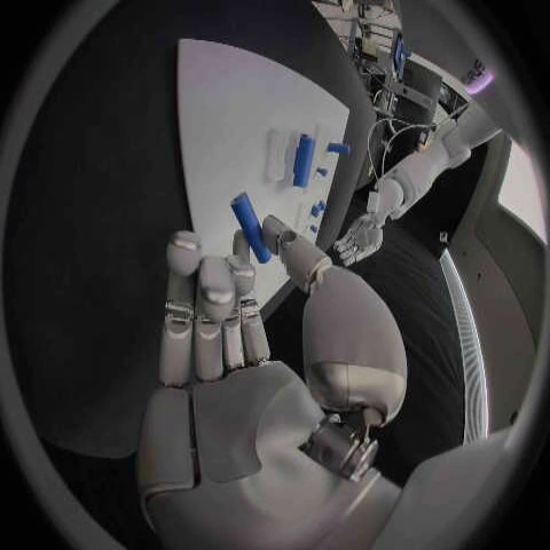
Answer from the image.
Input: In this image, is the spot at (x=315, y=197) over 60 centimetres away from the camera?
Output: no
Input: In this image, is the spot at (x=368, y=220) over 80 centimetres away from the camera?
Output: no
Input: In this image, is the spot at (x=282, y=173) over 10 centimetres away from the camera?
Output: yes
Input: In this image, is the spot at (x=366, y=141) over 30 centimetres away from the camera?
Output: yes
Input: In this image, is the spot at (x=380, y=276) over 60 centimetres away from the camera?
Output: yes
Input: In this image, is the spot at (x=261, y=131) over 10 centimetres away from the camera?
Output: yes
